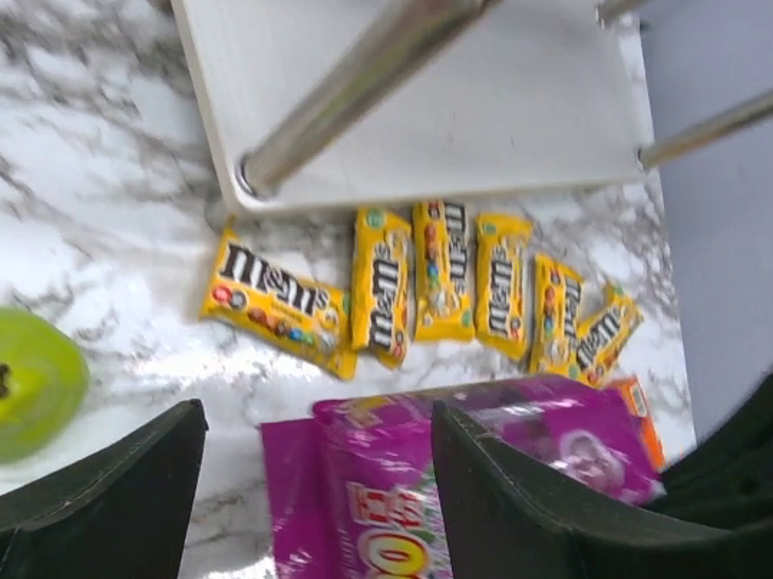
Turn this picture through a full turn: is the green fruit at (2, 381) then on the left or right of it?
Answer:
left
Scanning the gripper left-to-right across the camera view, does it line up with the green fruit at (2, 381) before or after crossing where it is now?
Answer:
before
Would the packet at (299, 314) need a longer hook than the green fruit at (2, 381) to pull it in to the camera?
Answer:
yes
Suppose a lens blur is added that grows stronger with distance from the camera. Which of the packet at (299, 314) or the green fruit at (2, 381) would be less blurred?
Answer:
the green fruit
